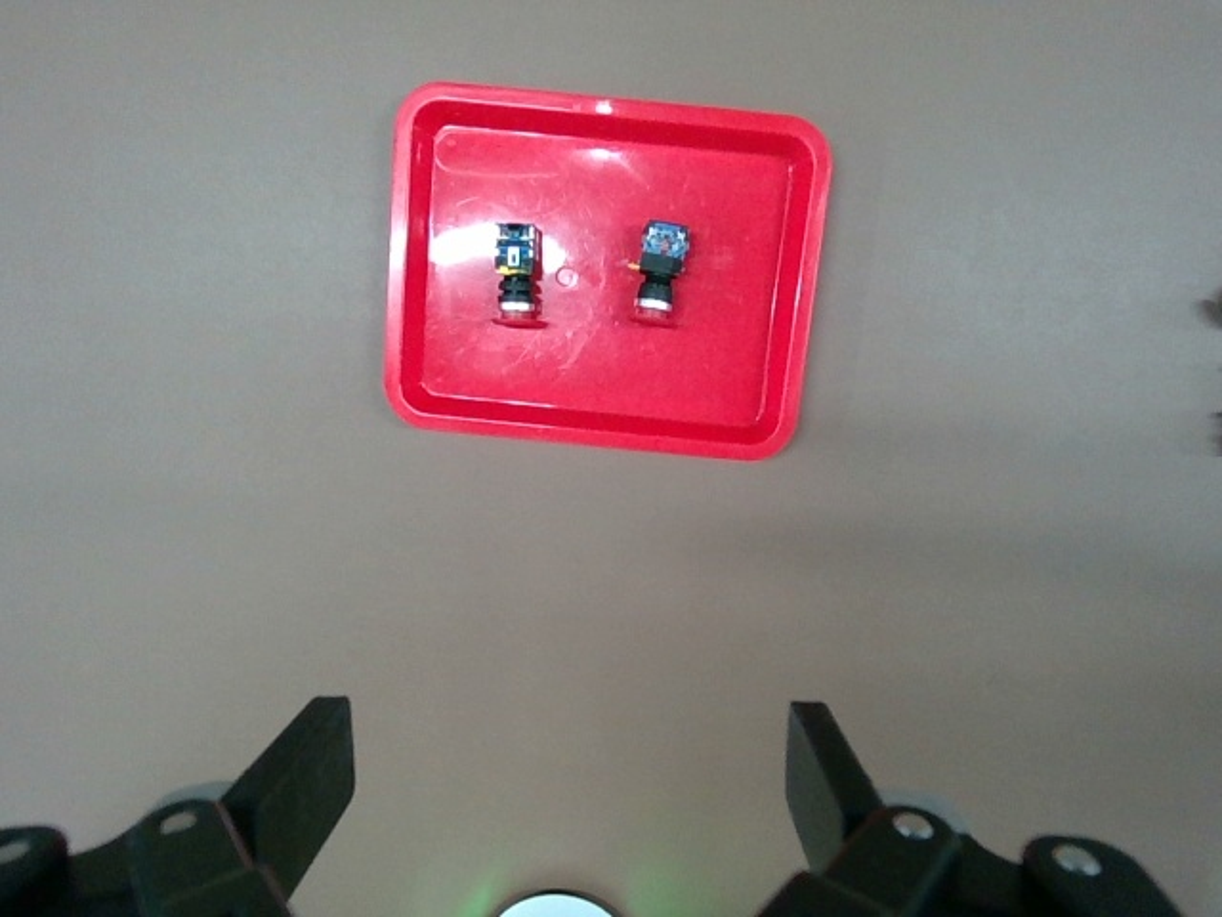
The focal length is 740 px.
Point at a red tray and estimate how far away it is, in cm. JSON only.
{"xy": [411, 251], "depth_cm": 58.4}
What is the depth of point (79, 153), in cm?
59.0
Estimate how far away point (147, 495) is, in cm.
64.5
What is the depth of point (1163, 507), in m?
0.638
